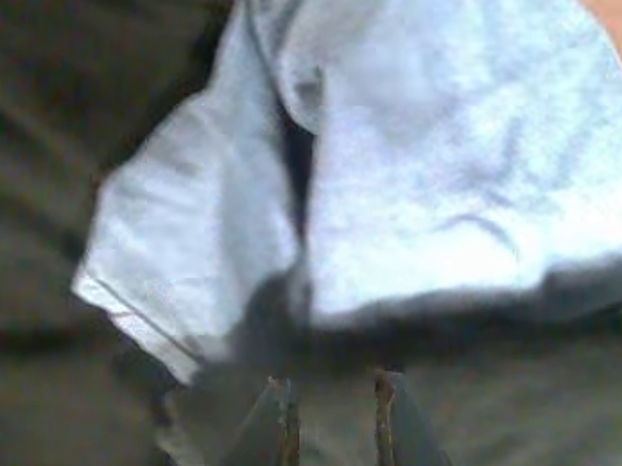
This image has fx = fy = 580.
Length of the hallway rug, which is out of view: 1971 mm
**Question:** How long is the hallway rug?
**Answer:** 1971 mm

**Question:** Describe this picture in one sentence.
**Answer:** A blurry close-up shows a crumpled pale blue-grey cloth lying on a dark, brownish surface, with the two gripper tips at the bottom edge.

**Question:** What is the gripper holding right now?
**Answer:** Nothing that can be seen

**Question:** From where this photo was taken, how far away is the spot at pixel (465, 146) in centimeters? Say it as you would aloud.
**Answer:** sixteen centimetres

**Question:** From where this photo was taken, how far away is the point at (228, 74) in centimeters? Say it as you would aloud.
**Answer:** eighteen centimetres

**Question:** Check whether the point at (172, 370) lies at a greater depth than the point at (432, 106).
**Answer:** yep

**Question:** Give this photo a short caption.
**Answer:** Crumpled pale fabric near a gripper

